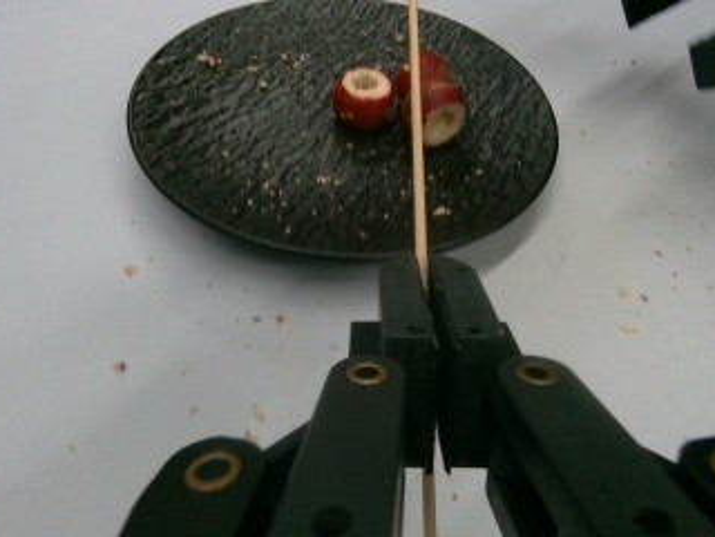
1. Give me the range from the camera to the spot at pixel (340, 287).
About 0.200 m from the camera.
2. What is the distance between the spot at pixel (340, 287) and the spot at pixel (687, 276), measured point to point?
Roughly 0.158 m.
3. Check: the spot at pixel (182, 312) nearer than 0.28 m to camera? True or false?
True
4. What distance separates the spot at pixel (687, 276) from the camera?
Somewhere near 0.215 m.
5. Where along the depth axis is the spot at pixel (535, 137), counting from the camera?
It's roughly 0.235 m from the lens.
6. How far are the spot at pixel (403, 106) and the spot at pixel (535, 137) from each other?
Roughly 0.068 m in a straight line.
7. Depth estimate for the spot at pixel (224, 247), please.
It's 0.209 m away.
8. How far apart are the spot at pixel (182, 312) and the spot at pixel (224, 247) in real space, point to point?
Approximately 0.034 m.
